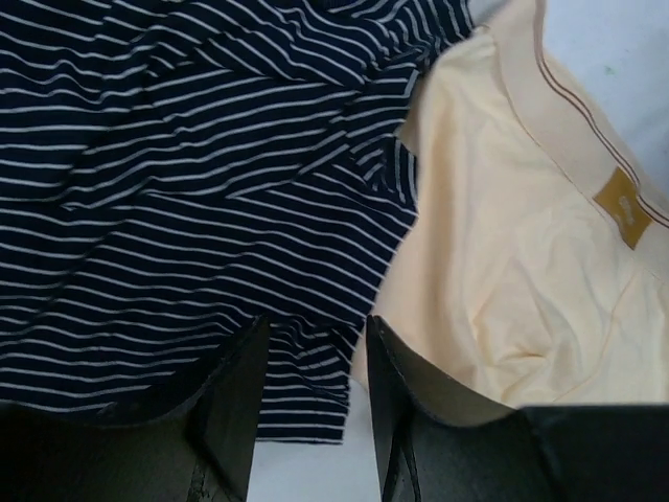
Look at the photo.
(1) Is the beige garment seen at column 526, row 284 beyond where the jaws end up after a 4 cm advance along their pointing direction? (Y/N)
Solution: Y
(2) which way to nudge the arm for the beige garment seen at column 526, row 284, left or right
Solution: right
